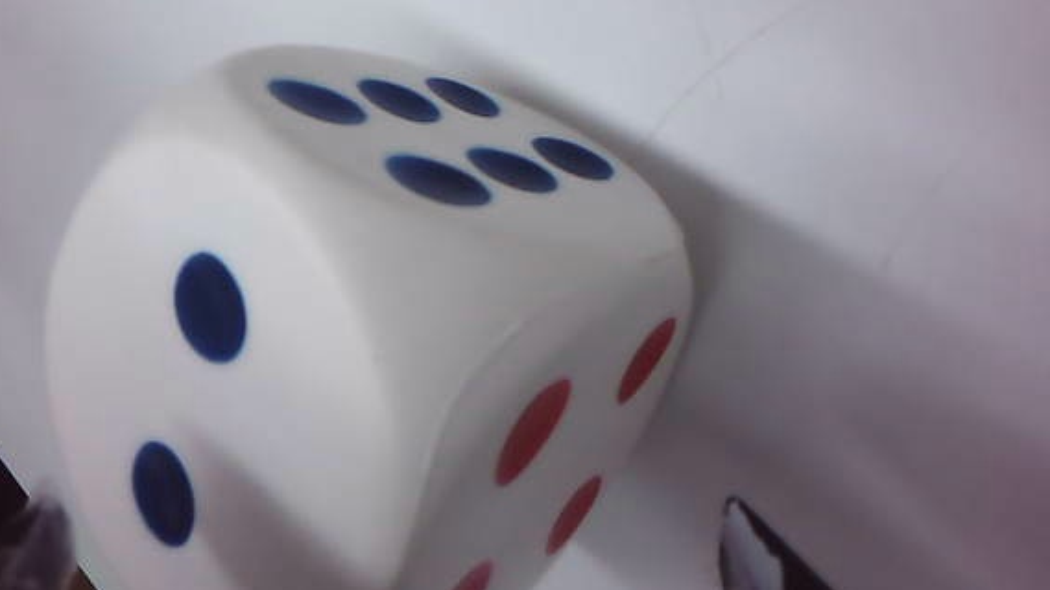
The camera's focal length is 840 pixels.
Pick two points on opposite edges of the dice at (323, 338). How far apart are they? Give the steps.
Physical span ≈ 10.6 cm
Edge pixels: (46, 333), (677, 346)
Span in the image = √((677 - 46)² + (346 - 333)²) = 631 px
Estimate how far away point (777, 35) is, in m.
0.14
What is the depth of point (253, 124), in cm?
11.3
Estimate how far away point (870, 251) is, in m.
0.14
